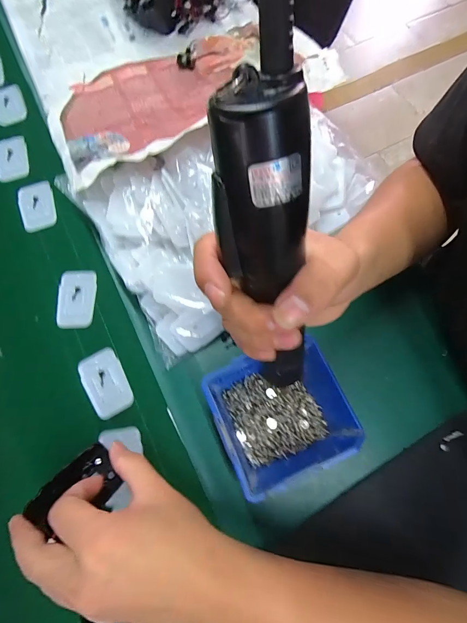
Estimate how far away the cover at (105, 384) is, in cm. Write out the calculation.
Opposite edges: (91, 355), (120, 413)
Physical size ≈ 7.3 cm
Apparent size = sqrt((120 - 91)^2 + (413 - 355)^2) = 65 px
Focal length ≈ 310 px
Distance from the camera = focal length * physical size / apparent size = 310 * 7.3 / 65 = 34.8 cm
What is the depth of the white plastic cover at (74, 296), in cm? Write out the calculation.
Opposite edges: (78, 271), (74, 329)
Physical size ≈ 7.1 cm
Apparent size = sqrt((78 - 74)^2 + (329 - 271)^2) = 58 px
Distance from the camera = focal length * physical size / apparent size = 310 * 7.1 / 58 = 37.9 cm
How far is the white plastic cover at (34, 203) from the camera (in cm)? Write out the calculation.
Opposite edges: (31, 184), (43, 230)
Physical size ≈ 6.3 cm
Apparent size = sqrt((43 - 31)^2 + (230 - 184)^2) = 48 px
Distance from the camera = focal length * physical size / apparent size = 310 * 6.3 / 48 = 40.7 cm
